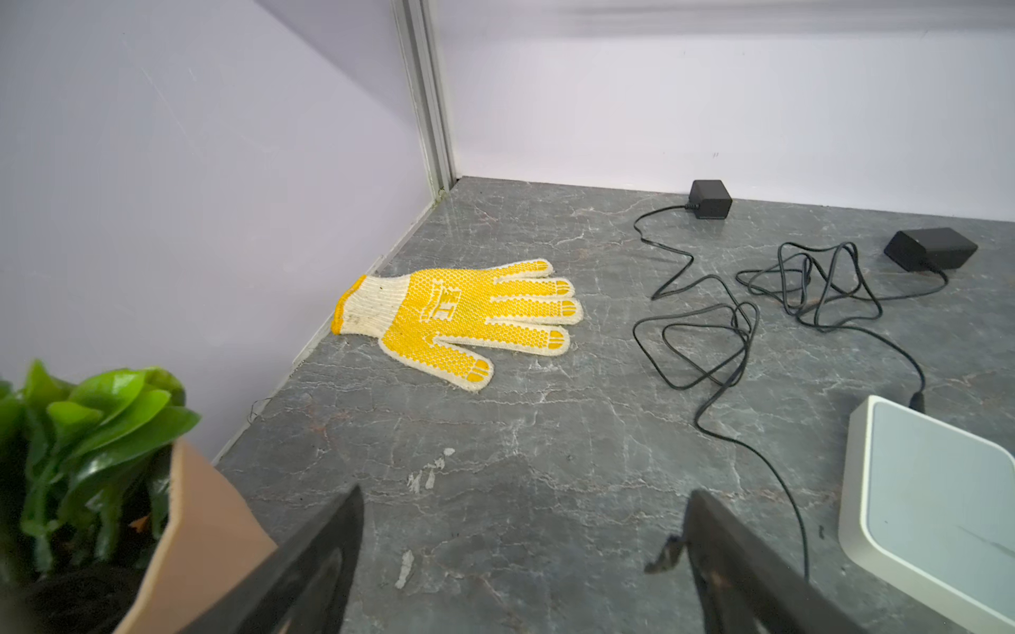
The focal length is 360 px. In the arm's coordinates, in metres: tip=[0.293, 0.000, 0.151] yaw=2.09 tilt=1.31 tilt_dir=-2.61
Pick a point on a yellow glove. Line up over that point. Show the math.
Yellow glove: pixel (431, 309)
Where the gripper would land: (521, 629)
Gap right in the picture ~ -0.081 m
Gap up in the picture ~ 0.226 m
Picture right, in the arm's axes = (cos(yaw), sin(yaw)) = (cos(2.09), sin(2.09)) = (-0.496, 0.868)
Picture up, in the arm's axes = (-sin(yaw), cos(yaw)) = (-0.868, -0.496)
Move = gap right * picture right + gap up * picture up = -0.081 * (-0.496, 0.868) + 0.226 * (-0.868, -0.496) = (-0.156, -0.182) m
Goal = tip + move = (0.293, 0.000) + (-0.156, -0.182) = (0.137, -0.182) m
Distance to move = sqrt((-0.156)**2 + (-0.182)**2) = 0.240 m
Lined up to begin with (within 0.02 m)? 0.240 >= 0.02, so no
